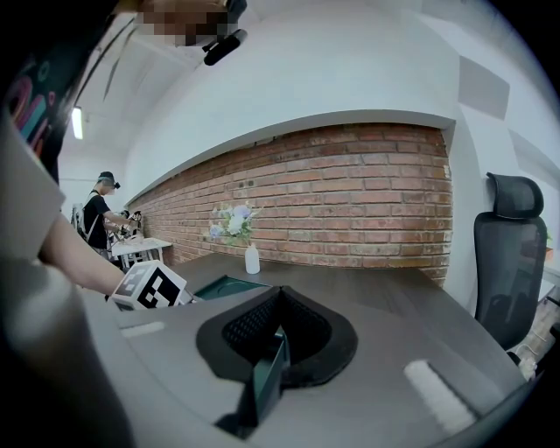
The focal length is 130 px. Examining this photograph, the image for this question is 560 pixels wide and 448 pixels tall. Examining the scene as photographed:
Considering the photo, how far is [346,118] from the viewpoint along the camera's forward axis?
0.435 meters

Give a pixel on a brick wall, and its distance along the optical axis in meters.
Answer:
(350, 202), 0.539 meters

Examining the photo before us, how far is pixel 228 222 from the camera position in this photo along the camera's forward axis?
50.7 cm

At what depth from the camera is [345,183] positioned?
542mm

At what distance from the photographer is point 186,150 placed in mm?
752

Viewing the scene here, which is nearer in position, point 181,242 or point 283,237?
point 283,237

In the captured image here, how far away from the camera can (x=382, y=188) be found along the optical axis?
1.573 feet

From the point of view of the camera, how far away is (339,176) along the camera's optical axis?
1.802 feet

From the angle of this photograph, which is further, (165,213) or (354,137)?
(165,213)

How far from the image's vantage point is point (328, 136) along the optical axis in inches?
21.54

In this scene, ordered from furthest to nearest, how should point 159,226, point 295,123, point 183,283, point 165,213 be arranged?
point 159,226 → point 165,213 → point 295,123 → point 183,283

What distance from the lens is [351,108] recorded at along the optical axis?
38.1 cm

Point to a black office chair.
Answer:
(508,255)

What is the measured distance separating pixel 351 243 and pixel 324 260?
147 millimetres

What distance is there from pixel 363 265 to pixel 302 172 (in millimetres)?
520

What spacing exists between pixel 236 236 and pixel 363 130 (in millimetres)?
727

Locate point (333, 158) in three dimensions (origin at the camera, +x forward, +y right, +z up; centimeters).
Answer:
(55.1, 23.7, 29.0)

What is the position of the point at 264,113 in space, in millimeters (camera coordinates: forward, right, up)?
(513, -82, 509)

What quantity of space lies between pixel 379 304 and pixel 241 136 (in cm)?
87.4
